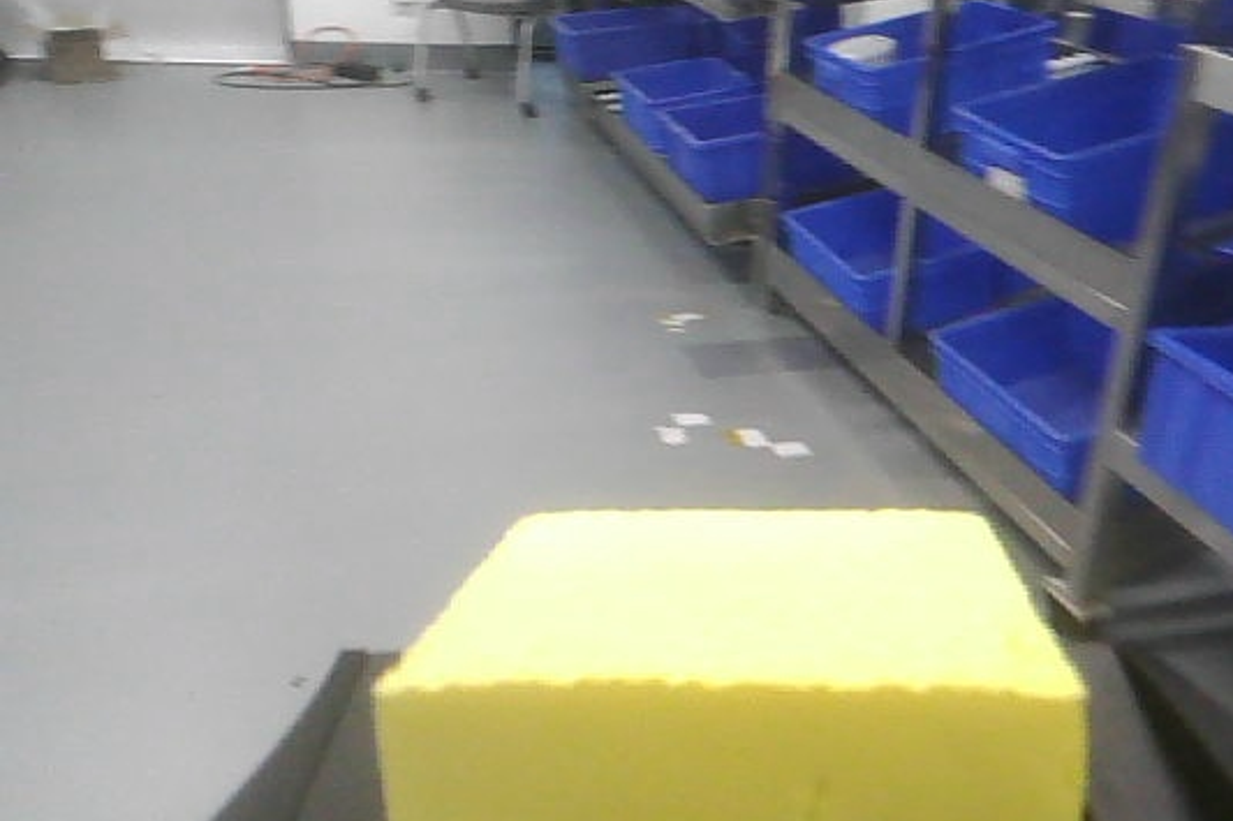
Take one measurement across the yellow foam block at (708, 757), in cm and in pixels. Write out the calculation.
Real size: about 5.0 cm
Edge pixels: (380, 757), (1086, 757)
Size in pixels = 1086 - 380 = 706 px
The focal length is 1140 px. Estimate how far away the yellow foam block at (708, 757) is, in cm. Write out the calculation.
Distance from the camera = focal length * real size / size in pixels = 1140 * 5.0 / 706 = 8.1 cm
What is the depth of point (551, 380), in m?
2.349
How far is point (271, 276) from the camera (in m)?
2.740
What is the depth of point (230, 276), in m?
2.725
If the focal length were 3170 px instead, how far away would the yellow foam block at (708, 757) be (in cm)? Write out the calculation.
Distance from the camera = focal length * real size / size in pixels = 3170 * 5.0 / 706 = 22.5 cm
